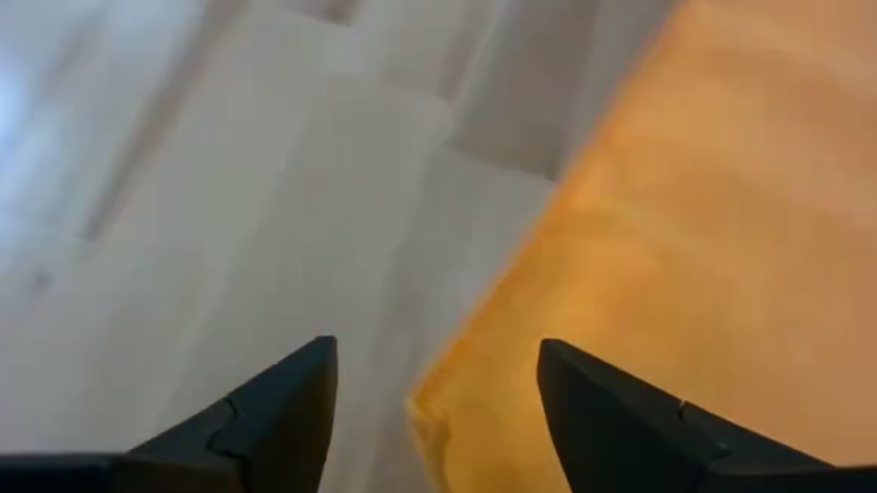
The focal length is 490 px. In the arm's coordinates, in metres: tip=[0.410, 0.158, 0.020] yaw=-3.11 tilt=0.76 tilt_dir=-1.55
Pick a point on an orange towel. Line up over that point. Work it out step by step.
Orange towel: pixel (697, 267)
Spot straight below the gripper: (438, 388)
Offset right in the picture ≈ 0.082 m
Offset up in the picture ≈ 0.037 m
Picture right, in the arm's axes = (cos(yaw), sin(yaw)) = (cos(-3.11), sin(-3.11)) = (-1.000, -0.032)
Picture up, in the arm's axes = (-sin(yaw), cos(yaw)) = (0.032, -1.000)
Move = offset right × picture right + offset up × picture up = 0.082 × (-1.000, -0.032) + 0.037 × (0.032, -1.000) = (-0.081, -0.040) m
Target = tip + move = (0.410, 0.158) + (-0.081, -0.040) = (0.329, 0.118) m
Distance to move = √((-0.081)² + (-0.040)²) = 0.090 m
Lined up to begin with (within 0.02 m)? 0.090 ≥ 0.02, so no
